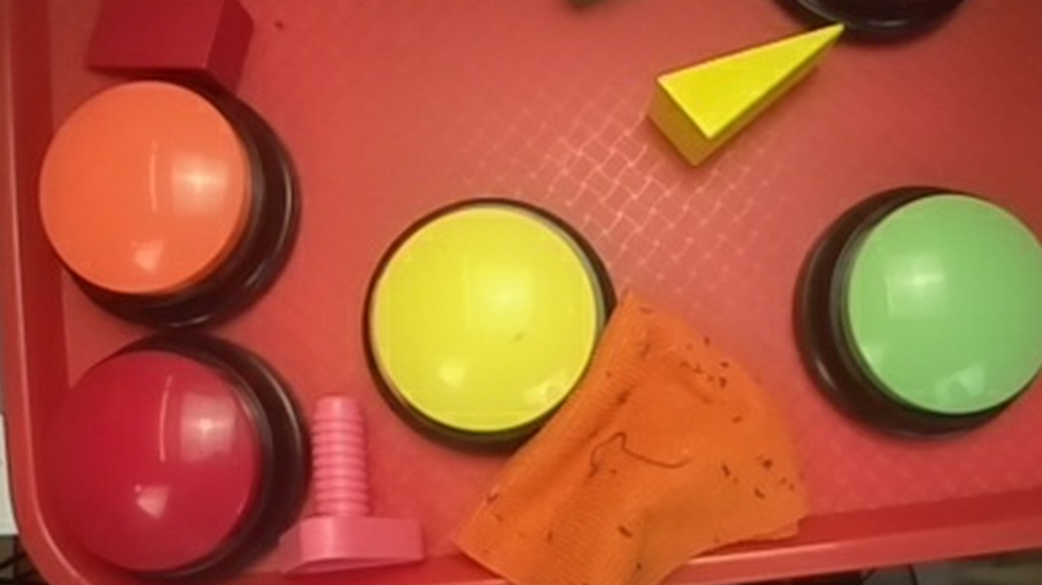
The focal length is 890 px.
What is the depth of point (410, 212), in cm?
31.8
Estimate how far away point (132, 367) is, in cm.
27.9
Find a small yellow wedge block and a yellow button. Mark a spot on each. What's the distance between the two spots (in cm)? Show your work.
Small yellow wedge block: pixel (744, 89), depth ≈ 28.5 cm
Yellow button: pixel (479, 316), depth ≈ 28.2 cm
Offset across the image ≈ 11.3 cm
Depth offset = 28.5 − 28.2 = 0.3 cm
Distance = √(offset across the image² + depth offset²) = √(11.3² + 0.3²) = 11.3 cm
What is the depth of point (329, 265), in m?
0.317
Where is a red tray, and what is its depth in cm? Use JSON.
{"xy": [412, 44], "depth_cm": 32.3}
